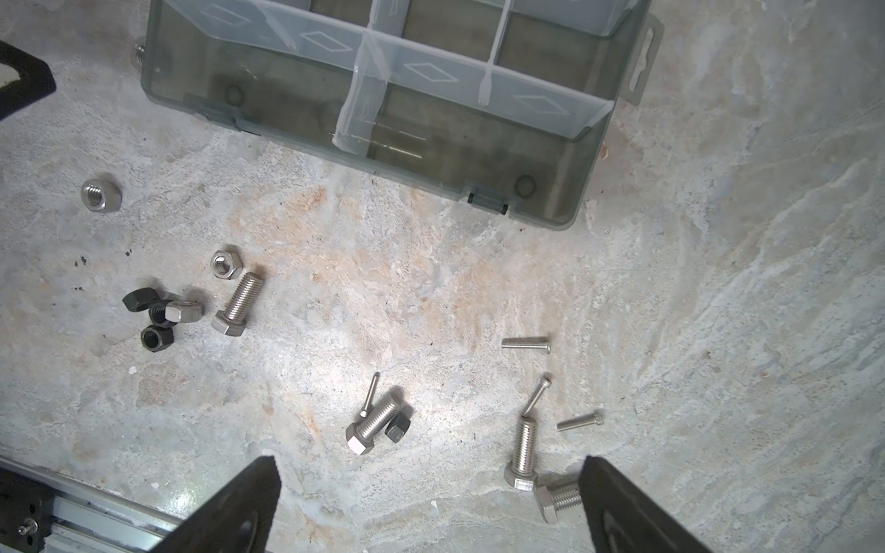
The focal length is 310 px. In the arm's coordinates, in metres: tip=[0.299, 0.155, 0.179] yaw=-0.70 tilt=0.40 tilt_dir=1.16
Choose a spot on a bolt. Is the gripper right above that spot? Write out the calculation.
Bolt: at (228, 321)
Where the gripper would land: (447, 343)
Offset right in the picture ≈ -0.181 m
Offset up in the picture ≈ 0.018 m
Picture right, in the arm's axes = (cos(yaw), sin(yaw)) = (cos(-0.70), sin(-0.70)) = (0.765, -0.644)
Picture up, in the arm's axes = (-sin(yaw), cos(yaw)) = (0.644, 0.765)
Move = offset right × picture right + offset up × picture up = -0.181 × (0.765, -0.644) + 0.018 × (0.644, 0.765) = (-0.127, 0.130) m
Goal = tip + move = (0.299, 0.155) + (-0.127, 0.130) = (0.172, 0.285) m
Length of the move = √((-0.127)² + 0.130²) = 0.182 m
Lined up (within 0.02 m)? 0.182 ≥ 0.02, so no
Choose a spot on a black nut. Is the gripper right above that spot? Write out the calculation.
Black nut: at (136, 300)
Where the gripper would land: (447, 343)
Offset right in the picture ≈ -0.265 m
Offset up in the picture ≈ 0.033 m
Picture right, in the arm's axes = (cos(yaw), sin(yaw)) = (cos(-0.70), sin(-0.70)) = (0.765, -0.644)
Picture up, in the arm's axes = (-sin(yaw), cos(yaw)) = (0.644, 0.765)
Move = offset right × picture right + offset up × picture up = -0.265 × (0.765, -0.644) + 0.033 × (0.644, 0.765) = (-0.181, 0.196) m
Goal = tip + move = (0.299, 0.155) + (-0.181, 0.196) = (0.118, 0.351) m
Length of the move = √((-0.181)² + 0.196²) = 0.267 m
Lined up (within 0.02 m)? 0.267 ≥ 0.02, so no
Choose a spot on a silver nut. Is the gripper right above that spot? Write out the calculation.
Silver nut: at (99, 192)
Where the gripper would land: (447, 343)
Offset right in the picture ≈ -0.305 m
Offset up in the picture ≈ 0.121 m
Picture right, in the arm's axes = (cos(yaw), sin(yaw)) = (cos(-0.70), sin(-0.70)) = (0.765, -0.644)
Picture up, in the arm's axes = (-sin(yaw), cos(yaw)) = (0.644, 0.765)
Move = offset right × picture right + offset up × picture up = -0.305 × (0.765, -0.644) + 0.121 × (0.644, 0.765) = (-0.155, 0.289) m
Goal = tip + move = (0.299, 0.155) + (-0.155, 0.289) = (0.144, 0.444) m
Length of the move = √((-0.155)² + 0.289²) = 0.328 m
Lined up (within 0.02 m)? 0.328 ≥ 0.02, so no
